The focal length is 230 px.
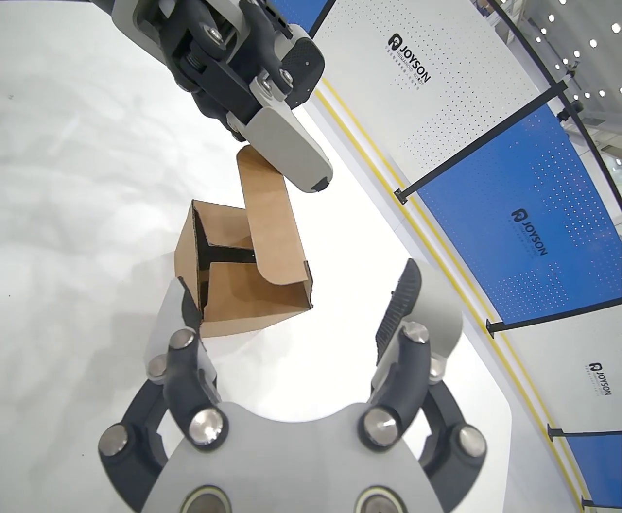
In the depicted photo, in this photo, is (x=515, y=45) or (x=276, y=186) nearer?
(x=276, y=186)

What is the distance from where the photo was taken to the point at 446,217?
72.79 inches

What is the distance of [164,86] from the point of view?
284 mm

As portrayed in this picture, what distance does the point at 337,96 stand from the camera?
2083 millimetres

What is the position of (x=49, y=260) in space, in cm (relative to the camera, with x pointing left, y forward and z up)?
(19.1, 16.6, -0.3)

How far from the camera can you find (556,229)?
1.435 metres

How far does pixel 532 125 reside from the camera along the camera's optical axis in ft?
4.377

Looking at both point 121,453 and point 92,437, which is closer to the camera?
point 121,453

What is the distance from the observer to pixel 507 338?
1941mm

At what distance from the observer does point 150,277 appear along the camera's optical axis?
0.201 metres

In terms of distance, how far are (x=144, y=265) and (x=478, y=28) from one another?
2284 millimetres

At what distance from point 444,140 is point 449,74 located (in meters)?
0.451

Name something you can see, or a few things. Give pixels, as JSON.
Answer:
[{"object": "carton", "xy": [233, 291]}]

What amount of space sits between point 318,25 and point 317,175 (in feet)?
8.771

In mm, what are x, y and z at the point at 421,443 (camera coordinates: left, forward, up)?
(-155, 305, -250)

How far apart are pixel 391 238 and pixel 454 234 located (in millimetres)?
1761

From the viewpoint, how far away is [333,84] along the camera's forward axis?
80.89 inches

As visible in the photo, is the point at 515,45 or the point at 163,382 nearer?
the point at 163,382
